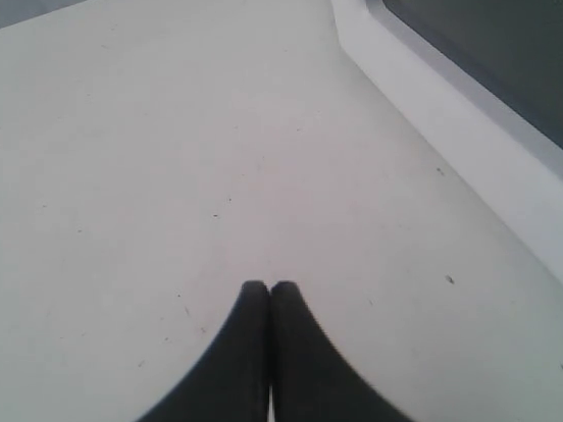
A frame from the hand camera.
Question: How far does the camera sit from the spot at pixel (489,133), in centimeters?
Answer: 25.3

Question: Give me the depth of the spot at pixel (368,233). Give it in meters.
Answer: 0.299

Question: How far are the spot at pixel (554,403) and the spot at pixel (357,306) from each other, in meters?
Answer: 0.092

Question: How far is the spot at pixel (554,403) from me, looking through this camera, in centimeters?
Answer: 21.0

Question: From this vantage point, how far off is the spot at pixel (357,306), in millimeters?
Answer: 265

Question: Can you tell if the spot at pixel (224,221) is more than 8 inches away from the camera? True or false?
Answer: True.

